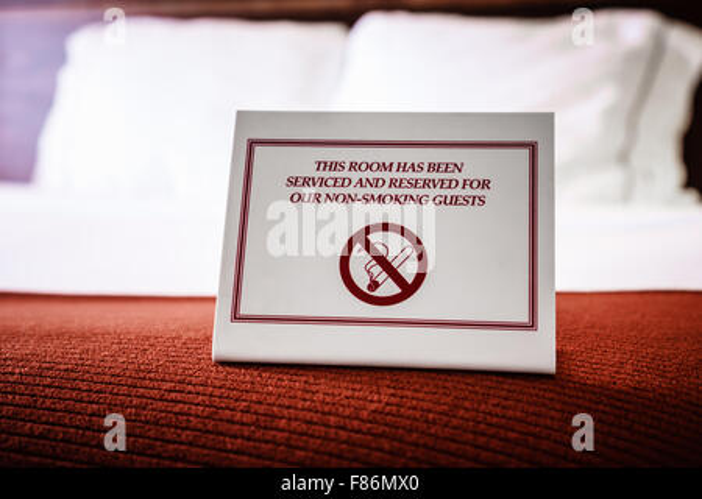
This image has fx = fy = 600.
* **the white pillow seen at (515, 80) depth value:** 1039 millimeters
